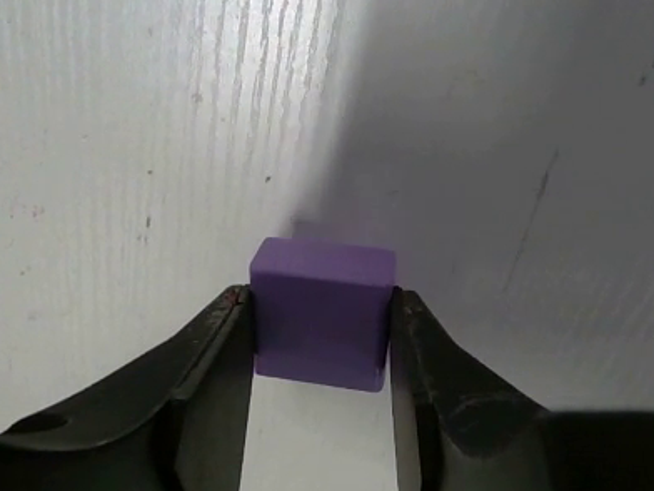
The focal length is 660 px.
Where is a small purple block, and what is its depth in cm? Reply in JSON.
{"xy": [319, 291], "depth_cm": 13.3}
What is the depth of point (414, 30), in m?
0.135
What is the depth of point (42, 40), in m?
0.148
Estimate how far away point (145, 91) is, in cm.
15.0
